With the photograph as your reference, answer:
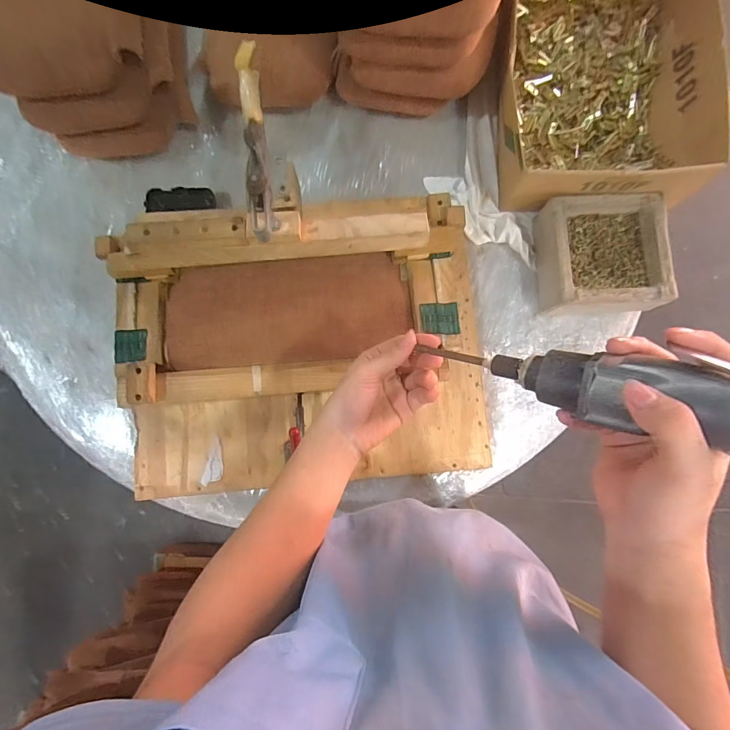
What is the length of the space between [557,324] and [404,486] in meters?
0.36

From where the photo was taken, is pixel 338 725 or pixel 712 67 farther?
pixel 712 67

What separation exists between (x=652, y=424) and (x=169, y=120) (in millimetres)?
742

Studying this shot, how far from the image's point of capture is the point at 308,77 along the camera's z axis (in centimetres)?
65.0

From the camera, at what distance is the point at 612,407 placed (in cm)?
26.8

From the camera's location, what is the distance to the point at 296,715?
0.582ft

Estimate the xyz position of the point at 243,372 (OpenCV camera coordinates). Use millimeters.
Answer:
(-176, 11, 588)

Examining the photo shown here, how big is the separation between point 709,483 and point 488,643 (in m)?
0.16

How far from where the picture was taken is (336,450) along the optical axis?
1.316 ft

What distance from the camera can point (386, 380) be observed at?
43.9 cm

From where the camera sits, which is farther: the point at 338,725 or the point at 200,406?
the point at 200,406

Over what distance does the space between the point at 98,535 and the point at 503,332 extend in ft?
4.92

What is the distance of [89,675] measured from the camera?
2.771 ft

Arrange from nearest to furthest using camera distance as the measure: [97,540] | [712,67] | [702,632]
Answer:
[702,632] → [712,67] → [97,540]

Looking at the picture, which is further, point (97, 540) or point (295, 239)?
point (97, 540)

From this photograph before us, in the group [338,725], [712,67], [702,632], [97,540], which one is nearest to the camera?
[338,725]

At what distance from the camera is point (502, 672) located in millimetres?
222

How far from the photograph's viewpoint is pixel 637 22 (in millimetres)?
697

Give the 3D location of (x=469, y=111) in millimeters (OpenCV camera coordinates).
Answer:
(180, -435, 698)

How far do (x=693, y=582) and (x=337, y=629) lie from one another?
0.23m

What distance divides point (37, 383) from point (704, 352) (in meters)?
0.83

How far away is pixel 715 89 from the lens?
0.60m

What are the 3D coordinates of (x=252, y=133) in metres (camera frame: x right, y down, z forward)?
(-0.129, -0.265, 0.464)
